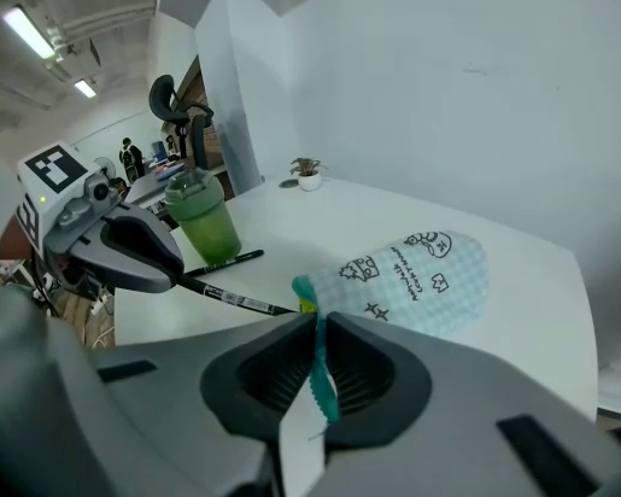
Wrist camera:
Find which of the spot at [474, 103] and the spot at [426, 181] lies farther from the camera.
the spot at [426, 181]
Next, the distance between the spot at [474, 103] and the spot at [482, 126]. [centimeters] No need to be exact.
about 5 centimetres
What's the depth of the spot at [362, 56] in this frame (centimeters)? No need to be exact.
about 29 centimetres
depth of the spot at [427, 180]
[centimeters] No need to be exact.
about 38 centimetres
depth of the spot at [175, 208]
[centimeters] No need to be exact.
about 22 centimetres
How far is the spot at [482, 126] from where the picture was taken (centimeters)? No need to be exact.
about 22 centimetres
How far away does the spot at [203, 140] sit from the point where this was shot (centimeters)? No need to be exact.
about 43 centimetres
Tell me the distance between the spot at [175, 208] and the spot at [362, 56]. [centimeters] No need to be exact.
about 52 centimetres
